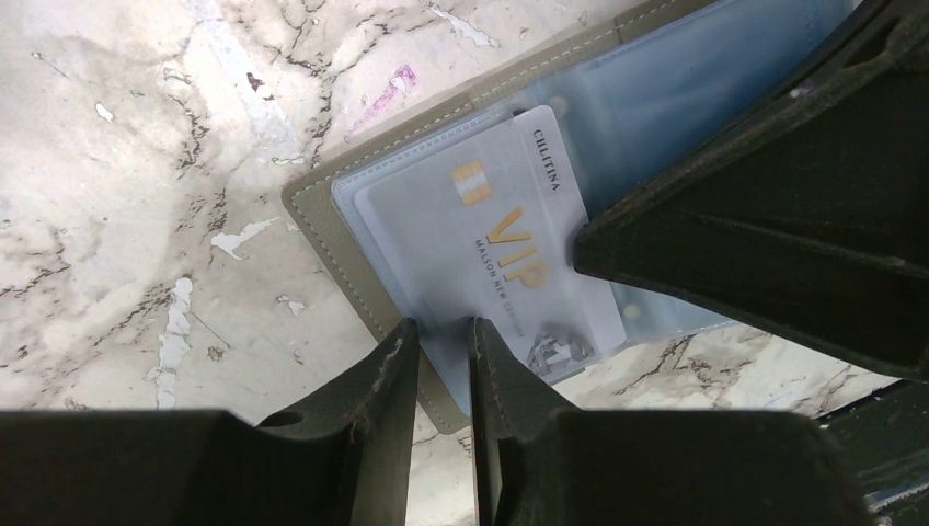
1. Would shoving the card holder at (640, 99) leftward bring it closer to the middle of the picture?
yes
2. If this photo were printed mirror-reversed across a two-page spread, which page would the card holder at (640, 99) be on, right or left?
left
